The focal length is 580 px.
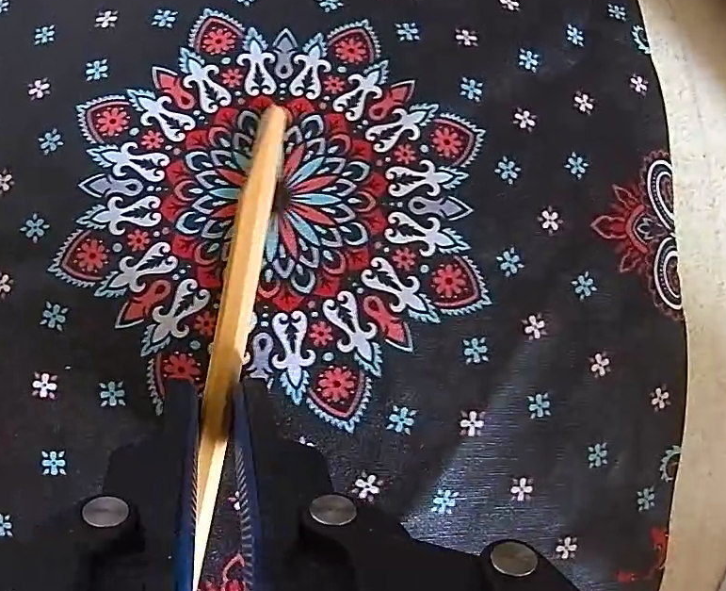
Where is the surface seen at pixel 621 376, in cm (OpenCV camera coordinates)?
(6.9, 2.1, 14.2)

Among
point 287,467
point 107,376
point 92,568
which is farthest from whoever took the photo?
point 107,376

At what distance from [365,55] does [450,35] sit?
0.085 feet

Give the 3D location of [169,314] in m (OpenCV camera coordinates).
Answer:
(-0.044, 0.005, 0.127)

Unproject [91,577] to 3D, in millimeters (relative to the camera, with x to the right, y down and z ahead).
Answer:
(-33, 38, 64)

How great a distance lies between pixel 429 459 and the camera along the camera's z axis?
0.131 metres

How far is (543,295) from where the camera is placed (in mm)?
142

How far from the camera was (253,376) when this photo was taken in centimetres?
12.9

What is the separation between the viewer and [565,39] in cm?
15.6

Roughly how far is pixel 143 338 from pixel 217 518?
0.148 feet

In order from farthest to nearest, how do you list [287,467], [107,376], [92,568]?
1. [107,376]
2. [287,467]
3. [92,568]

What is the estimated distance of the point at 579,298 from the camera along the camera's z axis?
14.3cm

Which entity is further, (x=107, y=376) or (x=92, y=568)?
(x=107, y=376)

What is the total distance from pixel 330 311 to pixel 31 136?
8.9cm

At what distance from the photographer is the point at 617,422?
0.140m

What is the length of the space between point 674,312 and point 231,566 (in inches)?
5.17

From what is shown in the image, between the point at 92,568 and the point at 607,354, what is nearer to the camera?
the point at 92,568

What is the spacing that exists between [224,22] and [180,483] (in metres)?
0.117

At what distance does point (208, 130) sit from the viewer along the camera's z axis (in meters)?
0.136

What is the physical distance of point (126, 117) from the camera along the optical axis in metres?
0.133

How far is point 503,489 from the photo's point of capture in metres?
0.133

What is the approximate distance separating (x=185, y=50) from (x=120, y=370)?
0.084 meters

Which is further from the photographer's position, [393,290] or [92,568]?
[393,290]
